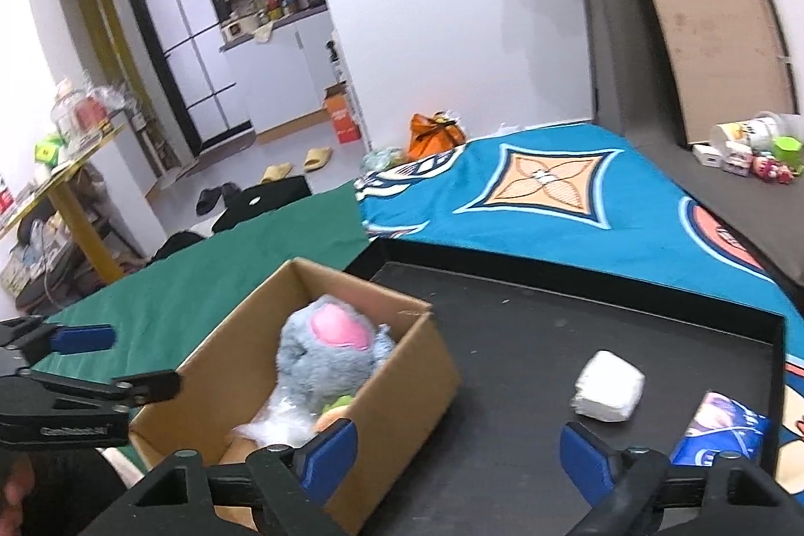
Operator: For a narrow frame that holds only half the photo, right or left, which half should go in so the part of the green cloth @ x=160, y=310 is included?
Robot: Left
Operator: Hooking the green cloth @ x=160, y=310 and towing it leftward across the picture would take it which way, toward the centre or away from the centre?
Robot: Away from the centre
